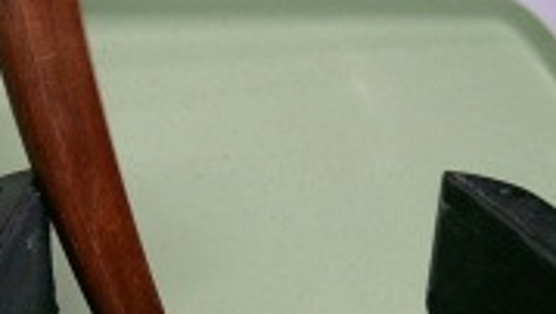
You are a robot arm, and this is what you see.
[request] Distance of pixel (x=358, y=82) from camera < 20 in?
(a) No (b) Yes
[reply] (b)
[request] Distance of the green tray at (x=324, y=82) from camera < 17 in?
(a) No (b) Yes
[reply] (b)
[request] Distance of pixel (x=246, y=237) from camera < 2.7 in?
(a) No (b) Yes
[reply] (a)
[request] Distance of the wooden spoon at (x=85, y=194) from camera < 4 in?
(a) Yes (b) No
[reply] (a)
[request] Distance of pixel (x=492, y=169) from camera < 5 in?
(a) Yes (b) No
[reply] (b)
